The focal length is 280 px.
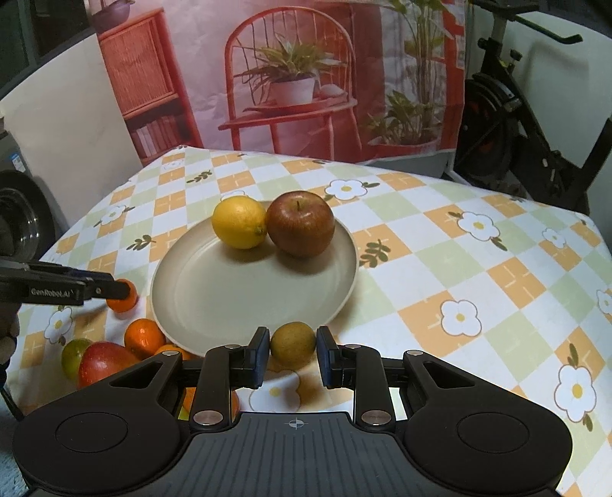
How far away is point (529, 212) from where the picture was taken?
0.29 meters

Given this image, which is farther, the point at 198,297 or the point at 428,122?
the point at 428,122

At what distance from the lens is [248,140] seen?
0.85 metres

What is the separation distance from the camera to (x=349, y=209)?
13.28 inches

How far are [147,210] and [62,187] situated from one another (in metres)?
1.04

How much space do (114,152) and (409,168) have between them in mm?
1240

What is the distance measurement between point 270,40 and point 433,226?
2.399 ft

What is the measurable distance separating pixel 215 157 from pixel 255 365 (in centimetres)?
51.3

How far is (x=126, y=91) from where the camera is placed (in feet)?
2.00

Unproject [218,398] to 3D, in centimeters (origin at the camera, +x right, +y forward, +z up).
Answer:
(-1.9, 6.6, -3.4)

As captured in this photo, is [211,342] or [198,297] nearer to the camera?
[211,342]

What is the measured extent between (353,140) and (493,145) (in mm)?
624

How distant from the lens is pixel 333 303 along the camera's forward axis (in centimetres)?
22.6

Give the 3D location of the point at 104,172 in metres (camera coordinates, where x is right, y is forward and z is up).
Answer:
(-0.822, 1.010, 0.413)

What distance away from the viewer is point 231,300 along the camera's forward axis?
258 mm

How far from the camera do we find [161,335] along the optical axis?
0.702 feet

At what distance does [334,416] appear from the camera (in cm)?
5.9

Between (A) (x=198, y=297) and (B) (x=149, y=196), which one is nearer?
(A) (x=198, y=297)

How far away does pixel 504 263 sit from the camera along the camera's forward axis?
0.792 ft

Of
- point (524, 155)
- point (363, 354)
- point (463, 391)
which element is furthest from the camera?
point (524, 155)

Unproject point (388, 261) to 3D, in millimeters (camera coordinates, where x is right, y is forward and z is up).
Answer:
(94, 269, 5)

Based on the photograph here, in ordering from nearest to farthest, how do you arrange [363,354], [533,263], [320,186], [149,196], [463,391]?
[463,391]
[363,354]
[533,263]
[320,186]
[149,196]

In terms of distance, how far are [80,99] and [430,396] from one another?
1335 millimetres
